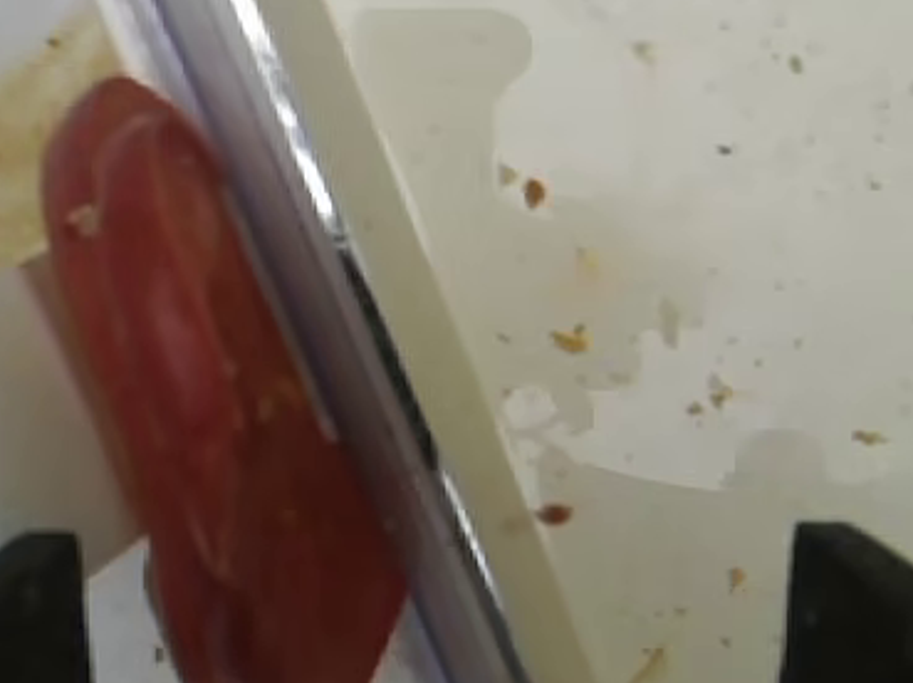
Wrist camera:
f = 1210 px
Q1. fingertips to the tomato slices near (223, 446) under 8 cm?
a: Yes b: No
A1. a

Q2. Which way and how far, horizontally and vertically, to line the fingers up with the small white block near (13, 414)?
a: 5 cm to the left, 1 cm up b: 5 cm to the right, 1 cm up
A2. a

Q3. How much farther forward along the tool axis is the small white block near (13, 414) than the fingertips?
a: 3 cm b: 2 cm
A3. a

